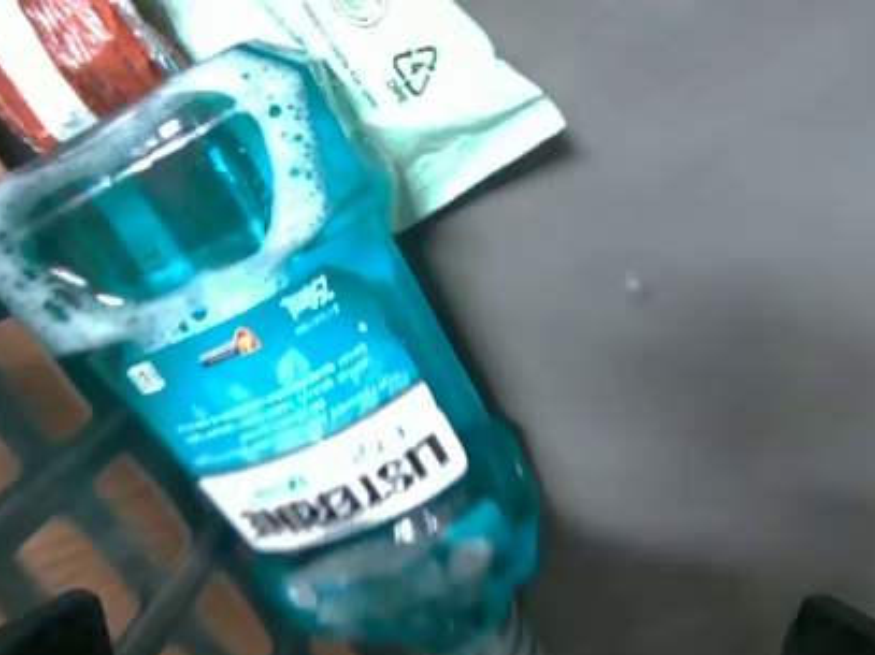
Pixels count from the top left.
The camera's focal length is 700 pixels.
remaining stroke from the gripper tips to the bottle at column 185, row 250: 6.2 cm
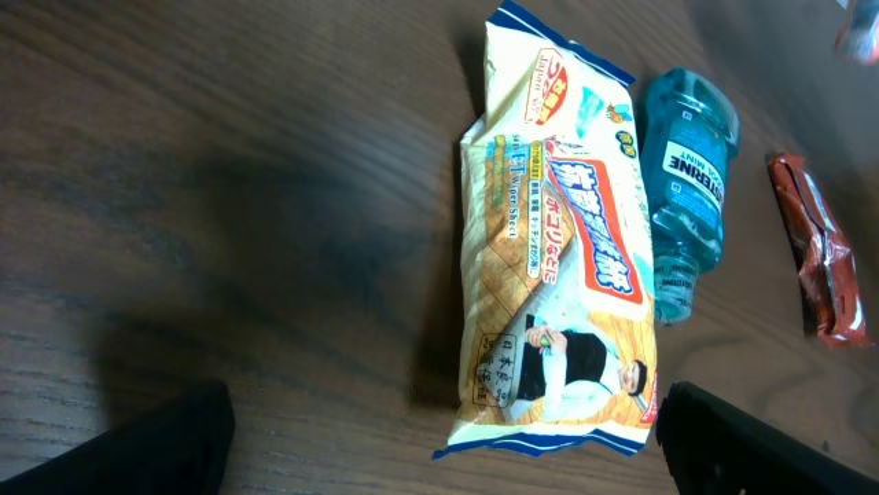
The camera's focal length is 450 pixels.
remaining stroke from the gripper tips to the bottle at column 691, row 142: 21.0 cm
